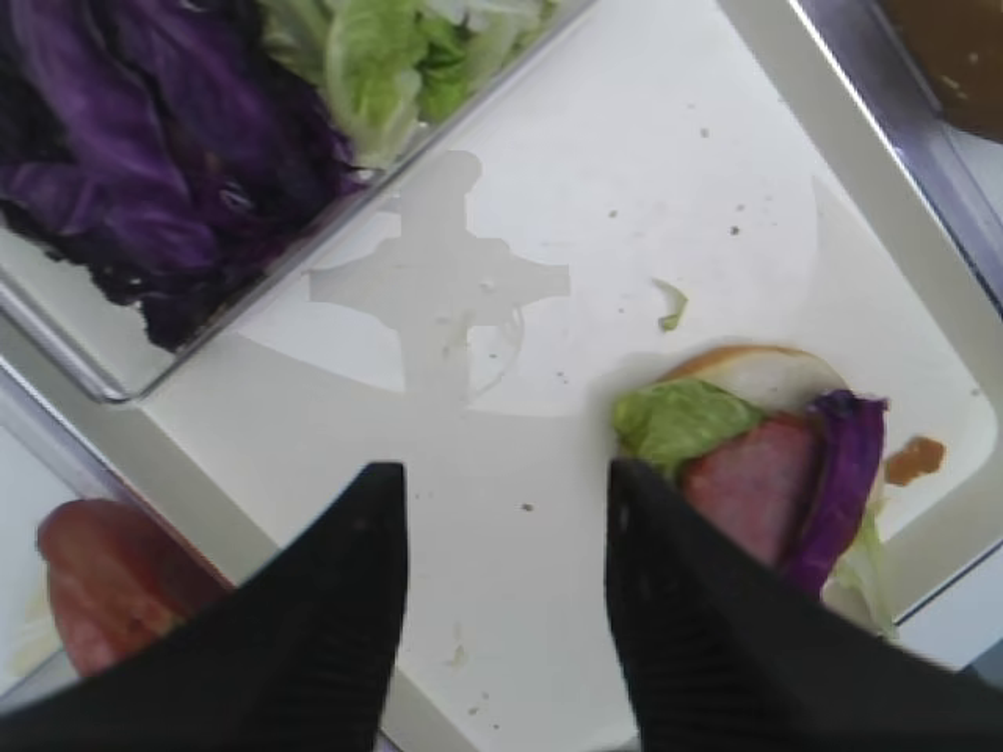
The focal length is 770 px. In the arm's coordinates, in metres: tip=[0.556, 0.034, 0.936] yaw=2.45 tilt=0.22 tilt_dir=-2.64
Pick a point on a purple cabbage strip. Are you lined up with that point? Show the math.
Purple cabbage strip: pixel (105, 110)
Going straight down, the gripper lands at: (468, 351)
Gap right in the image ≈ -0.098 m
Gap up in the image ≈ 0.075 m
Image right, in the arm's axes = (cos(yaw), sin(yaw)) = (cos(2.45), sin(2.45)) = (-0.770, 0.638)
Image up, in the arm's axes = (-sin(yaw), cos(yaw)) = (-0.638, -0.770)
Move = gap right * image right + gap up * image up = -0.098 * (-0.770, 0.638) + 0.075 * (-0.638, -0.770) = (0.028, -0.120) m
Target = tip + move = (0.556, 0.034) + (0.028, -0.120) = (0.584, -0.086) m
Length of the move = sqrt(0.028^2 + (-0.120)^2) = 0.123 m
Lined up (within 0.02 m)? 0.123 >= 0.02, so no
